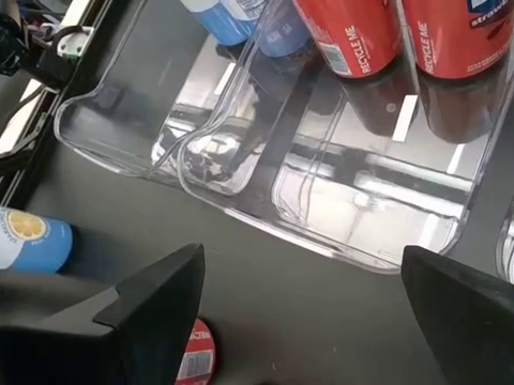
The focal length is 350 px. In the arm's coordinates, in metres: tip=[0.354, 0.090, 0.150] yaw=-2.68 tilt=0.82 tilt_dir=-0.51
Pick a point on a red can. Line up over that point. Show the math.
Red can: pixel (195, 353)
Spot straight below the gripper: (404, 277)
Offset right in the picture ~ -0.150 m
Offset up in the picture ~ -0.055 m
Picture right, in the arm's axes = (cos(yaw), sin(yaw)) = (cos(-2.68), sin(-2.68)) = (-0.895, -0.445)
Picture up, in the arm's axes = (-sin(yaw), cos(yaw)) = (0.445, -0.895)
Move = offset right * picture right + offset up * picture up = -0.150 * (-0.895, -0.445) + (-0.055) * (0.445, -0.895) = (0.110, 0.116) m
New position = tip + move = (0.354, 0.090) + (0.110, 0.116) = (0.464, 0.206) m
Length of the move = sqrt(0.110**2 + 0.116**2) = 0.160 m
Lined up already (within 0.02 m)? 0.160 >= 0.02, so no
